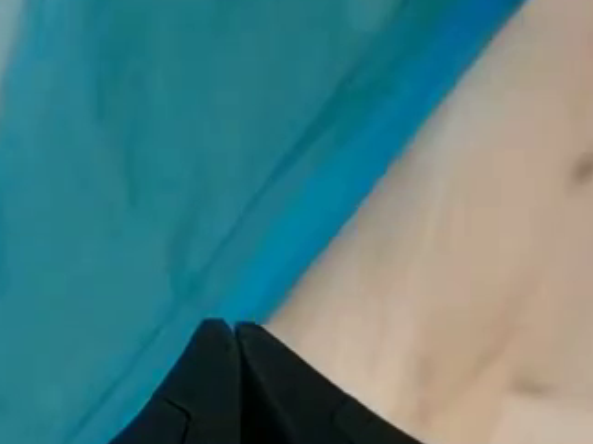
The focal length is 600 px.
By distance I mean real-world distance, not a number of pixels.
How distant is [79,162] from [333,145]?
0.117m

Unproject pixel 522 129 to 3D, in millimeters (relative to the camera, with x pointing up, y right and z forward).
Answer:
(38, 91, 269)

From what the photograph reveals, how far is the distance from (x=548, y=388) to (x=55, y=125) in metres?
0.248

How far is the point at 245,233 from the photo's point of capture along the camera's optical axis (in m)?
0.258

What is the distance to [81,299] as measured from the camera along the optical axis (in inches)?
10.57

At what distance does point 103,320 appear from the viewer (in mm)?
267

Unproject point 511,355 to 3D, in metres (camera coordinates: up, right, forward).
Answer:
(-0.058, 0.090, 0.273)

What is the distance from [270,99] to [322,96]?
0.071 feet

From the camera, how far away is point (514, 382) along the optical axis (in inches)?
10.76

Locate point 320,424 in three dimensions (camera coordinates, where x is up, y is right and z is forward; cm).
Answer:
(-2.3, 0.3, 6.8)

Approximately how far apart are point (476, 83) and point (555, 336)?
4.40 inches

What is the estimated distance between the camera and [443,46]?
0.840ft

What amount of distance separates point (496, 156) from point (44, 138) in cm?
20.2

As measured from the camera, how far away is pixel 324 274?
0.285 meters

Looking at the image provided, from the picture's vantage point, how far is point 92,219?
0.268m

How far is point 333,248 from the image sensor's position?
0.285 metres

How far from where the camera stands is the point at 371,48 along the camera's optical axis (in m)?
0.254

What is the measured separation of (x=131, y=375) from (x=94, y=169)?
0.320 feet
